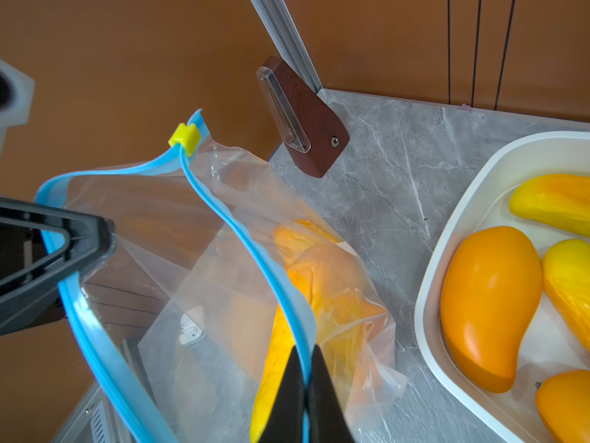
the surface at (x=172, y=111) → the surface at (x=198, y=71) length (centimeters):
8.8
the surface at (x=342, y=376) → the surface at (x=61, y=222) length (centimeters):
21.1
the surface at (x=273, y=166) → the surface at (x=389, y=89) length (centimeters):
29.5
measured depth of the surface at (x=389, y=89) (centimeters):
50.6
the surface at (x=198, y=71) vs the surface at (x=273, y=166) closest:
surface at (x=198, y=71)
the surface at (x=61, y=222) depth (from camera) (centimeters):
11.5
